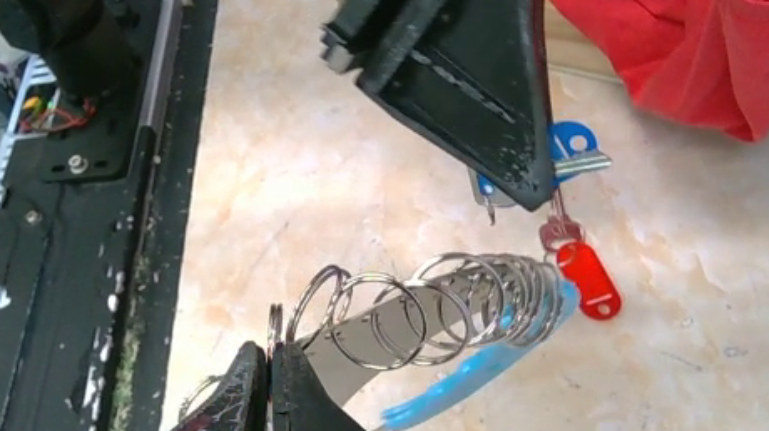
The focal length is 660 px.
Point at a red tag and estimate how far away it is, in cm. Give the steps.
Position in the image: (580, 263)
Opposite edges: (569, 244), (608, 318)
Size in the image = √((608 − 569)² + (318 − 244)²) = 84 px
Actual size ≈ 4.7 cm
Distance from the camera = focal length × actual size ÷ size in the image = 660 × 4.7 ÷ 84 = 36.9 cm
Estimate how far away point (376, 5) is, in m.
0.226
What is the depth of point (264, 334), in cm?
39.6
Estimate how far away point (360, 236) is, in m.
0.411
